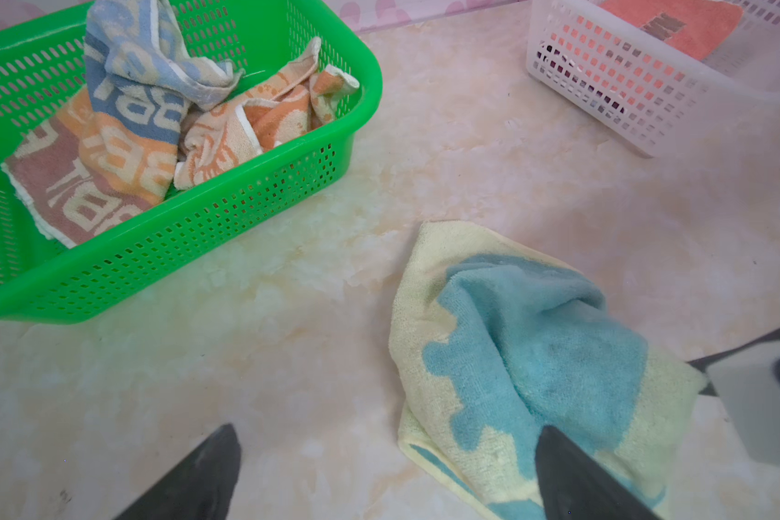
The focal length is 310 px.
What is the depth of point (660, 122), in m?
0.31
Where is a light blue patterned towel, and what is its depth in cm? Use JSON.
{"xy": [513, 356], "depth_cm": 21.3}
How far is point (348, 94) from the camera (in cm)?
27.5
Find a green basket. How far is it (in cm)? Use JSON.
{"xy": [87, 285], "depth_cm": 22.5}
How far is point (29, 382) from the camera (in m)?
0.25
